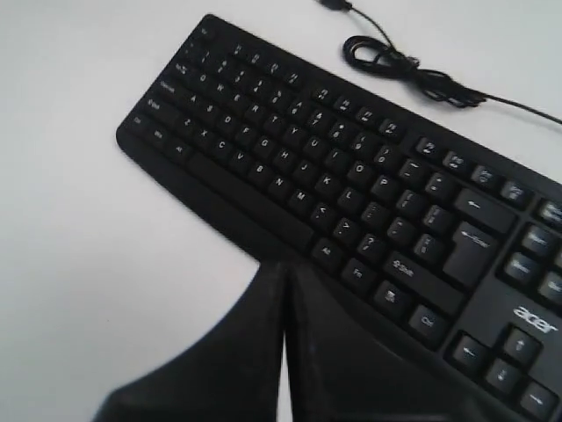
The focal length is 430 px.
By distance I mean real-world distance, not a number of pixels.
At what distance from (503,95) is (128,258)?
303 millimetres

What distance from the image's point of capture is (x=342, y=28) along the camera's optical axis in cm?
36.7

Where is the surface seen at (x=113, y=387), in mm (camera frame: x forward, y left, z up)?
(307, 117, -136)

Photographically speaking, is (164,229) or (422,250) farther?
(164,229)

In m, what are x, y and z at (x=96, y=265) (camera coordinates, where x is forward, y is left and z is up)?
(0.343, 0.145, -0.057)

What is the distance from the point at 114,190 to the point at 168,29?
0.162 m

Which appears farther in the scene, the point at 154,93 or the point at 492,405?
the point at 154,93

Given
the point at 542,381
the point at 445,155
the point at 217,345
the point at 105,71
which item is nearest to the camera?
the point at 217,345

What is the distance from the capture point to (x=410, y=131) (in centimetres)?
29.9

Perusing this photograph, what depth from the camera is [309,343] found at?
2.93 inches

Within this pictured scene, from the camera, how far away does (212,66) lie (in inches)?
14.02

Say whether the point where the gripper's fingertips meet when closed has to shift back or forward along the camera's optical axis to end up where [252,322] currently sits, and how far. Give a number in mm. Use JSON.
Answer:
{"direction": "back", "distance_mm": 38}

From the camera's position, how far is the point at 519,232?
0.842ft

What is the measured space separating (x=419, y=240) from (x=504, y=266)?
0.049 metres

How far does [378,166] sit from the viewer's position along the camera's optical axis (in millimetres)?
294

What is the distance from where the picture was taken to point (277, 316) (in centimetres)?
8.6

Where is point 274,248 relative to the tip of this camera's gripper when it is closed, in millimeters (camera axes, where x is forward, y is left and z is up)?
(179, 6, -5)

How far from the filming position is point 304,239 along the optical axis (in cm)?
29.2

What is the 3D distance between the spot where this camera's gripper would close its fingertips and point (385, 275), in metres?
0.167

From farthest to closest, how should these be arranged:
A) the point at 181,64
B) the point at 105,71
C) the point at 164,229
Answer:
the point at 105,71, the point at 181,64, the point at 164,229

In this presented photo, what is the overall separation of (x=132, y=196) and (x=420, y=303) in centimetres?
23.5

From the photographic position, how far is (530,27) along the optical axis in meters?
0.325

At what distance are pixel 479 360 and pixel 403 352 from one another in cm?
4.1

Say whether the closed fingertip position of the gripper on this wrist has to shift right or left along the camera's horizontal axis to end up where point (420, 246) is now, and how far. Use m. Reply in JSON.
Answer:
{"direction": "right", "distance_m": 0.085}

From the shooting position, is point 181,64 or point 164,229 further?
point 181,64

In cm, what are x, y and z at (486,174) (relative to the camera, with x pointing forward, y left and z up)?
(27.2, -12.9, 1.1)

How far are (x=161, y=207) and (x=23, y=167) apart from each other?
148 millimetres
